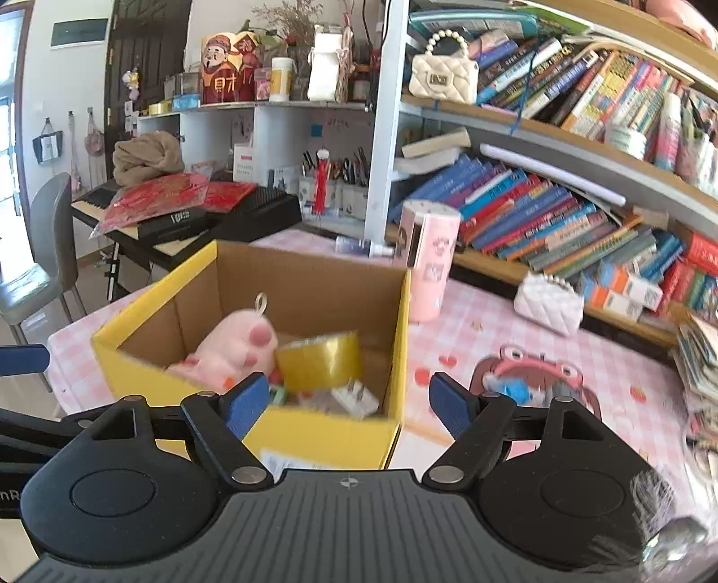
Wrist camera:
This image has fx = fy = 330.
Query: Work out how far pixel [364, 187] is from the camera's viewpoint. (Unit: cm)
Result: 82.2cm
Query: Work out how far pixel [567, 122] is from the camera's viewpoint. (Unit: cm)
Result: 44.5cm
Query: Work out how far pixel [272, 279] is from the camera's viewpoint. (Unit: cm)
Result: 38.4cm
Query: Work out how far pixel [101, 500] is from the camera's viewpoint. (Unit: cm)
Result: 3.9cm
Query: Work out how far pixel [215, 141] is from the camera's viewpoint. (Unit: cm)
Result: 107.9cm
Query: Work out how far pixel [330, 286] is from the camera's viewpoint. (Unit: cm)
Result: 37.3cm
